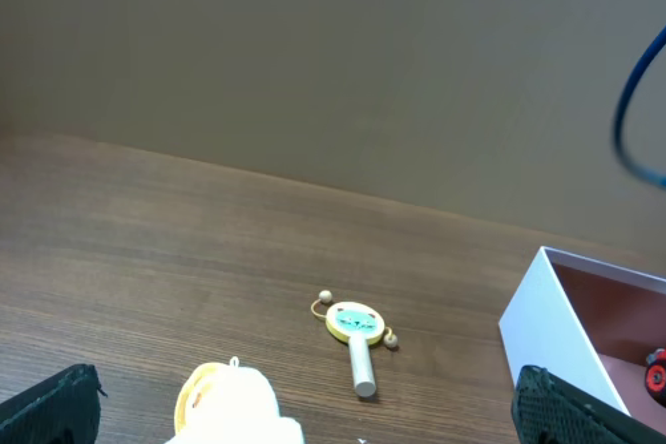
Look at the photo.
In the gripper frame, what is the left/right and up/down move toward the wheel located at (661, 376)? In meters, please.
0.29 m to the right, 0.19 m down
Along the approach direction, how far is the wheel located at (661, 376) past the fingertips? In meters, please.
0.20 m
